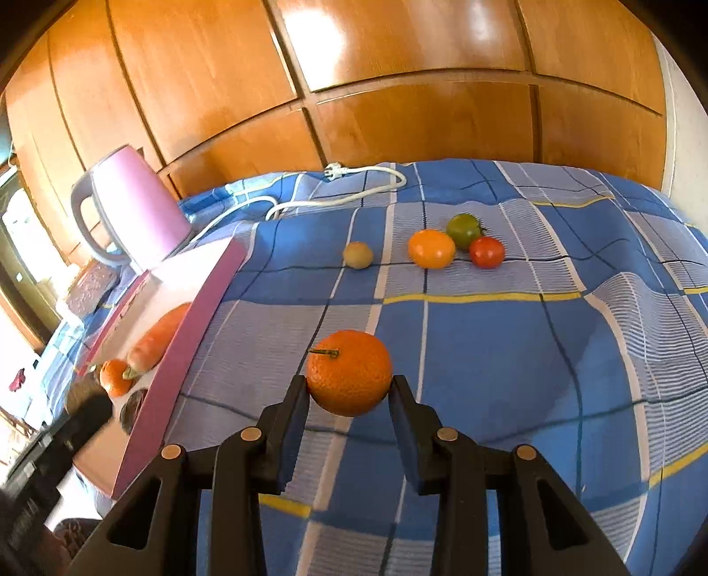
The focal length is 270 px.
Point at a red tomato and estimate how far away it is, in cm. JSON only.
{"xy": [487, 253], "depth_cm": 19.5}
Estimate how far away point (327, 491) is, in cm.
11.6
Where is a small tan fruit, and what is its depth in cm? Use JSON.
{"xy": [357, 254], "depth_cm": 23.8}
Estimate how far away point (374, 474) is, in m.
0.118
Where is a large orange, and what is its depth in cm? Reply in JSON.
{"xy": [348, 379], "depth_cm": 10.5}
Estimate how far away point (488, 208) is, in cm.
26.3
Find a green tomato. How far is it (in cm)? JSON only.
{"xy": [463, 228], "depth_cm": 21.4}
